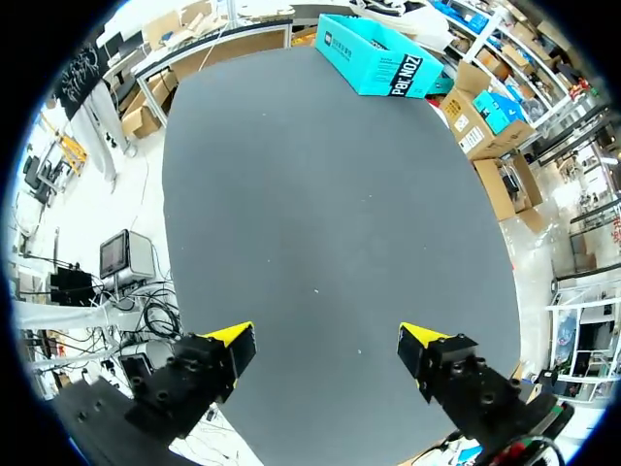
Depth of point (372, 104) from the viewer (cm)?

39.1 cm

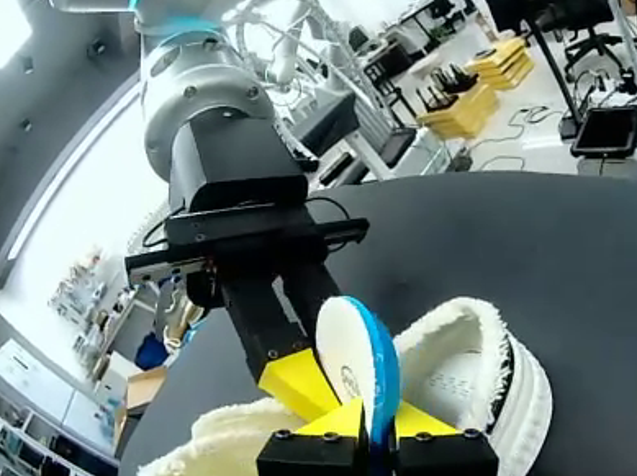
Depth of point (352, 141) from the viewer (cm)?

142.4 cm

